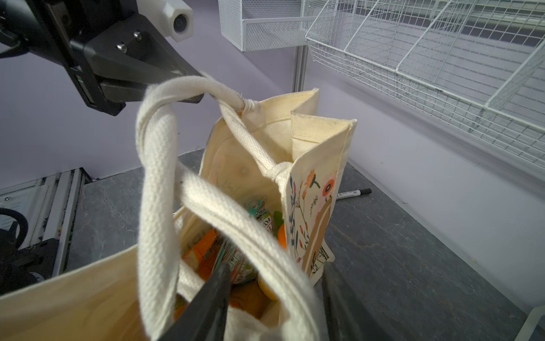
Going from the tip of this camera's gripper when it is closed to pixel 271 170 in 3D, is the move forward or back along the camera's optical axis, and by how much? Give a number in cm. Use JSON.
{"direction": "forward", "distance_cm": 5.8}

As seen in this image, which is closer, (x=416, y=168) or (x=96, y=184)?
(x=416, y=168)

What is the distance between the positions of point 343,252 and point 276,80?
57.3 centimetres

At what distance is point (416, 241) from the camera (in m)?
0.427

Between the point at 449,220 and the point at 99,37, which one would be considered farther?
the point at 449,220

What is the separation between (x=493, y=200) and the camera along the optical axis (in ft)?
1.196

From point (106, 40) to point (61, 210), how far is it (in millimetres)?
521

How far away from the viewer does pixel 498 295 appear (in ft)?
1.173

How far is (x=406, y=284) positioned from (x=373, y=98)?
0.410 meters

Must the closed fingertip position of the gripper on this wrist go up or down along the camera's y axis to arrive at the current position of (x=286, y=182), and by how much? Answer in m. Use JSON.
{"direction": "up", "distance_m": 0.038}

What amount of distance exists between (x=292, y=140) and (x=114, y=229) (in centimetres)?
45.3

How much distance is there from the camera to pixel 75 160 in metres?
0.530

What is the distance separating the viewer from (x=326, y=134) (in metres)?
0.207

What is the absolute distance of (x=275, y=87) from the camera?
722 mm

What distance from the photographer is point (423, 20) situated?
361 mm

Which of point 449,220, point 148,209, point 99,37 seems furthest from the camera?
point 449,220

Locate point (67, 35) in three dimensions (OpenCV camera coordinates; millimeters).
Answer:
(-152, -88, 139)

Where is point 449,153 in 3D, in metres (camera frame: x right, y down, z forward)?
(0.370, -0.022, 0.405)

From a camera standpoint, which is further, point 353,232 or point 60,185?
point 60,185

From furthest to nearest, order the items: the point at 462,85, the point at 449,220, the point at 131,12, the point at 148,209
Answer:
the point at 449,220 → the point at 462,85 → the point at 131,12 → the point at 148,209

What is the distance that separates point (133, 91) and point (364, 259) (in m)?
0.457

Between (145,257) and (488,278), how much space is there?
1.995 ft

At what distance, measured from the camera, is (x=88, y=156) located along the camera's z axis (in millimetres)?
538

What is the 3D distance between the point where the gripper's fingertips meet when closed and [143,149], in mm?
94

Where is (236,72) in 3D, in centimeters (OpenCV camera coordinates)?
(-12.4, -27.8, 61.7)

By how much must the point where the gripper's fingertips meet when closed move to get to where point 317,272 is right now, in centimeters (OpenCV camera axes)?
(8.5, 14.9, 28.3)

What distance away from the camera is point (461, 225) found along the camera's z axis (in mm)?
421
